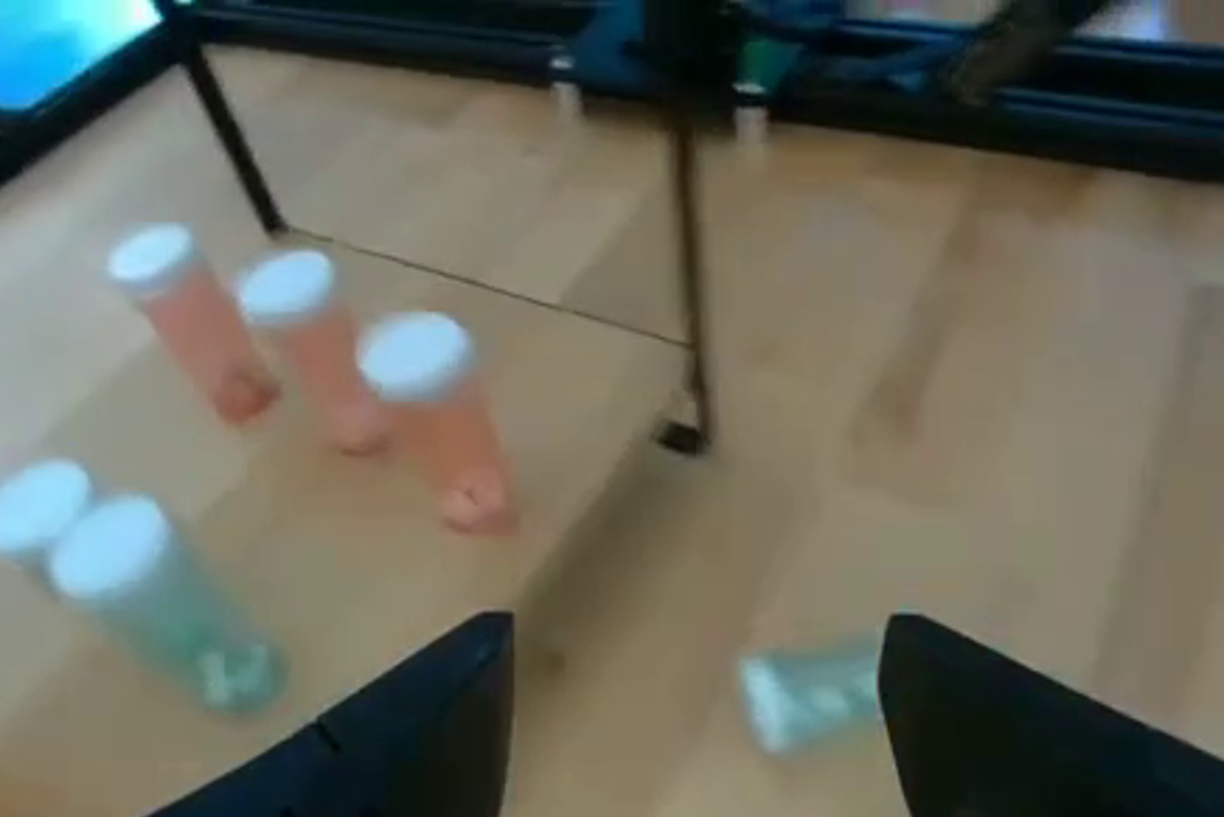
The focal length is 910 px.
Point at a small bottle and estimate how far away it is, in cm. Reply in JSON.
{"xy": [161, 273], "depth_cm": 26.3}
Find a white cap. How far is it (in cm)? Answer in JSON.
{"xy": [416, 352], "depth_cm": 22.0}
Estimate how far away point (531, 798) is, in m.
0.258
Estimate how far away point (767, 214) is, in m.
0.409
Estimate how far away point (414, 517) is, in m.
0.269
